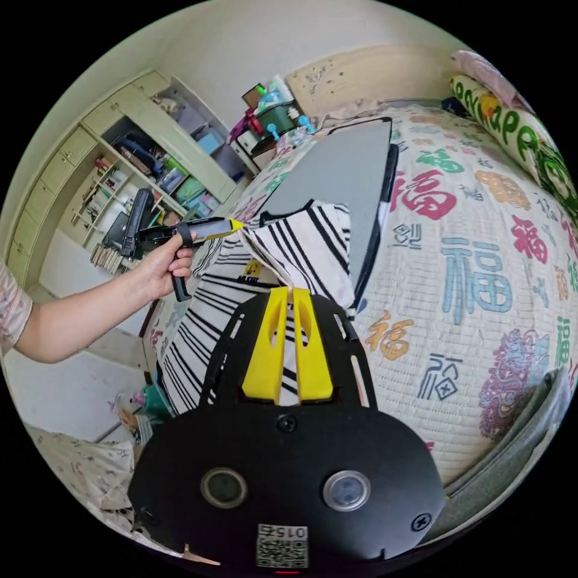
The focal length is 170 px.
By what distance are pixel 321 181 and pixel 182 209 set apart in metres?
2.819

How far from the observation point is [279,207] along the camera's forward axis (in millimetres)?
708

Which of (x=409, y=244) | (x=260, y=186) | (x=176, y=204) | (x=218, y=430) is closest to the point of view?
(x=218, y=430)

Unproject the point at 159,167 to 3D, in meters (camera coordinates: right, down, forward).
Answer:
(-2.176, -2.147, 1.838)

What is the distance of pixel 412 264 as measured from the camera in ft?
1.048

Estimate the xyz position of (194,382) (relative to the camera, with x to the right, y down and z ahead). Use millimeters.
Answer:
(-335, 297, 495)

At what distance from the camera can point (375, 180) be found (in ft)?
1.589

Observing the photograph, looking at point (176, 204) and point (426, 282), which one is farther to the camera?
point (176, 204)

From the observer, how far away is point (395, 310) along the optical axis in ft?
0.991

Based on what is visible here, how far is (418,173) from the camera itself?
1.332ft

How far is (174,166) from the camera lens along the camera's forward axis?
1971 mm

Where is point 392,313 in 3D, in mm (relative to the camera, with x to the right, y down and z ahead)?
(204, 35, 303)

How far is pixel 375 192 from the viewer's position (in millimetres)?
457

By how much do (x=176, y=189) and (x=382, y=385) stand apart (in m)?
3.503

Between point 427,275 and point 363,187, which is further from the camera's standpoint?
point 363,187

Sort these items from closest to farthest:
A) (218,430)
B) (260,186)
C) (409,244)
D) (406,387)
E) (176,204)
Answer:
(218,430), (406,387), (409,244), (260,186), (176,204)

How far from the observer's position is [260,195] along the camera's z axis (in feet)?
3.079

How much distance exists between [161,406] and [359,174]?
100.06 inches

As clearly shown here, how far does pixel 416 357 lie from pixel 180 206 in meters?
3.396

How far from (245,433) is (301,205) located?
2.311 feet

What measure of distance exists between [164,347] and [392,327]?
3.363 ft

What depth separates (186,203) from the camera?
95.31 inches

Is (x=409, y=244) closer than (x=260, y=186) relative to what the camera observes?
Yes
